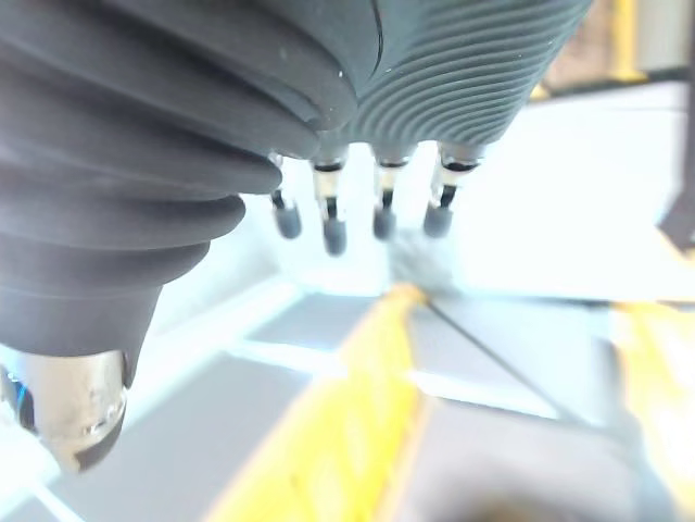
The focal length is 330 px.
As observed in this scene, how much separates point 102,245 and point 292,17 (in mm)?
71

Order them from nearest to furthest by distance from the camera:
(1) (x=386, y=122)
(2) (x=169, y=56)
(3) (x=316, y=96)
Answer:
(2) (x=169, y=56), (3) (x=316, y=96), (1) (x=386, y=122)

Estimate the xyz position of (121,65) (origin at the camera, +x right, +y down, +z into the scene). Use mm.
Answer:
(-27, -26, 41)

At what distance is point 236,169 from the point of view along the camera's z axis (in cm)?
6.7

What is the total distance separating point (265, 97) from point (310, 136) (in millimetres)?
17

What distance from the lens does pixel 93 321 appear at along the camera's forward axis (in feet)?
0.267

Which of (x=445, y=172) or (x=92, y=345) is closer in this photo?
(x=92, y=345)

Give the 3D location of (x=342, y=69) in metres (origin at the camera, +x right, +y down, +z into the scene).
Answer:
(0.001, -0.042, 0.067)

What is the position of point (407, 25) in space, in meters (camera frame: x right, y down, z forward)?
(0.014, -0.048, 0.064)

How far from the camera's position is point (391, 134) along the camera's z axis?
0.104 metres

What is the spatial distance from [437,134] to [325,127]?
0.129 feet

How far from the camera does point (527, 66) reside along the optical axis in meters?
0.076

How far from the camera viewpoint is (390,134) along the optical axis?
0.104 m

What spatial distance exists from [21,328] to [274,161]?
0.079m

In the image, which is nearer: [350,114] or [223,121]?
[223,121]

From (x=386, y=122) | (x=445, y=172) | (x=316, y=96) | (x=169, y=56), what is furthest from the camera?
(x=445, y=172)

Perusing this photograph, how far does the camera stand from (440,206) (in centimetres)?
16.9

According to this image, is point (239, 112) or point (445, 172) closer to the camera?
point (239, 112)

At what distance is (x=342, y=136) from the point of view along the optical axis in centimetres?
11.9

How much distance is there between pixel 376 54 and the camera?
2.82 inches

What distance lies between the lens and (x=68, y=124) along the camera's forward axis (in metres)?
0.044

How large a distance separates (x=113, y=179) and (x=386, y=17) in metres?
0.056
